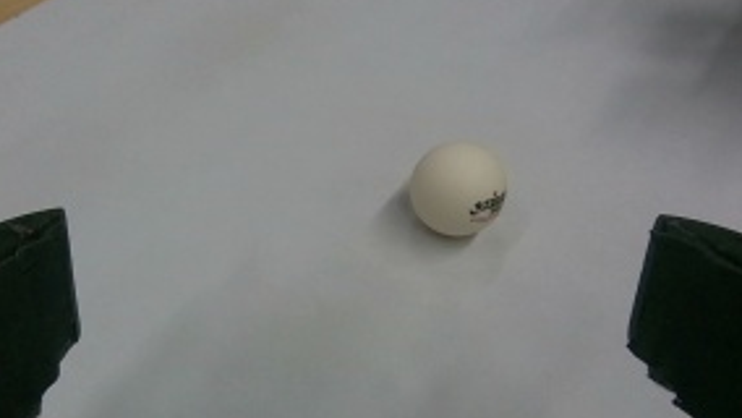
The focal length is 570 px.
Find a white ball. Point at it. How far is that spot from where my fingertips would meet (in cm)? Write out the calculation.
Where the fingertips would meet: pixel (348, 249), depth: about 11.4 cm
White ball: pixel (461, 181), depth: about 22.4 cm
Ahead = object depth - fingertip depth = 22.4 - 11.4 = 11.0 cm
Right of the fingertips: about 5.4 cm
Down from the fingertips: about -2.0 cm
Total distance = sqrt(ahead^2 + right^2 + down^2) = sqrt(11.0^2 + 5.4^2 + (-2.0)^2) = 12.4 cm
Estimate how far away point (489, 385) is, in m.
0.21
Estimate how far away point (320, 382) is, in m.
0.21
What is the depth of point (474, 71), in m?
0.32
